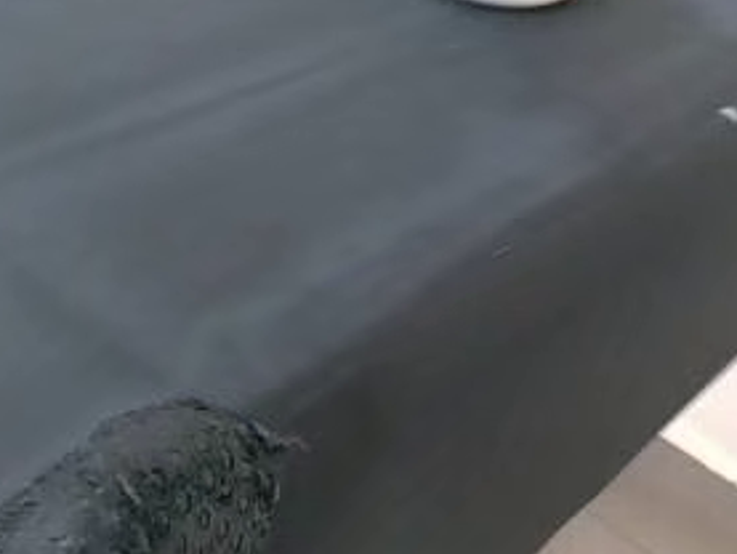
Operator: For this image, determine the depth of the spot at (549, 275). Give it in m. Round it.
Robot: 0.22 meters
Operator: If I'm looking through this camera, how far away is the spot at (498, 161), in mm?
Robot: 234 millimeters
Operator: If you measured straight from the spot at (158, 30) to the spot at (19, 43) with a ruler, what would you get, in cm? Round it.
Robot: 3 centimeters
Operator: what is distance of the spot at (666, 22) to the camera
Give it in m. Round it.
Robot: 0.29 meters
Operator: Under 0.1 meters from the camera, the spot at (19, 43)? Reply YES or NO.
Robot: NO
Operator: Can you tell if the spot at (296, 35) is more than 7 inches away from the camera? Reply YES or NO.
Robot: YES
